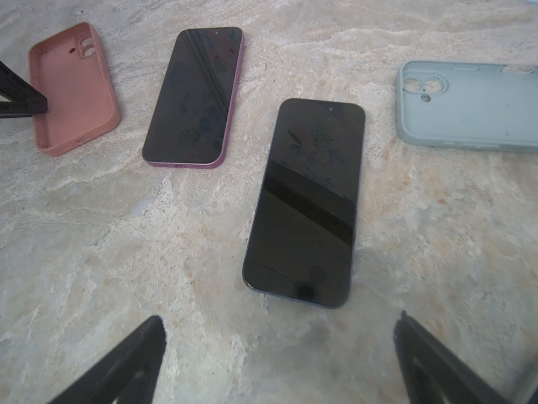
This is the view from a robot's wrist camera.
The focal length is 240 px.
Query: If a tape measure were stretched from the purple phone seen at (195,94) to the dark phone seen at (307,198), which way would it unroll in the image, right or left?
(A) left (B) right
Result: (B) right
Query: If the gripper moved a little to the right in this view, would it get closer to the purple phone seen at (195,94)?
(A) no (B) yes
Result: (A) no
